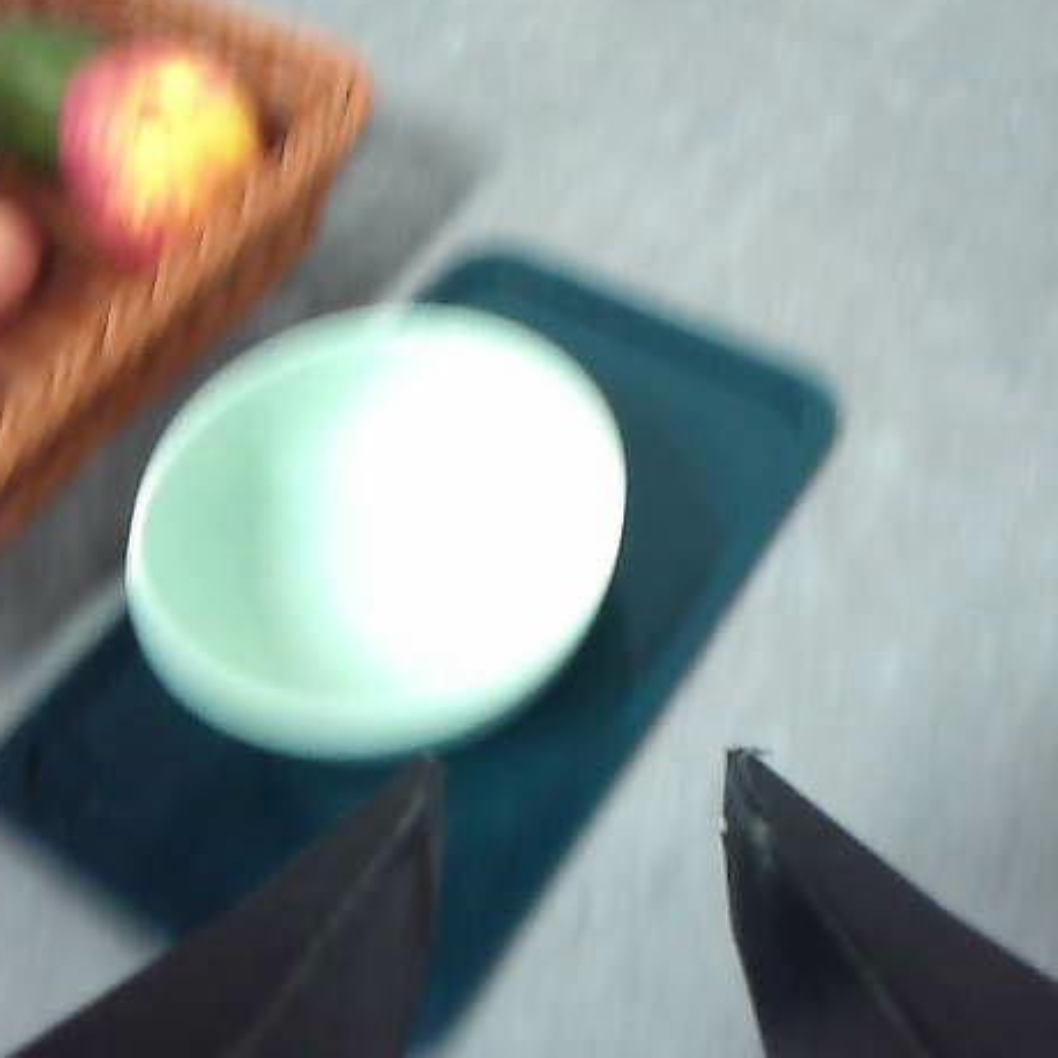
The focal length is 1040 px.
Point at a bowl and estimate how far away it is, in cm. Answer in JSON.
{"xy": [382, 507], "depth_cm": 32.9}
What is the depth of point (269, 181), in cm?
34.4
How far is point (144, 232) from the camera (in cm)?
35.2
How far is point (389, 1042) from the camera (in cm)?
10.0
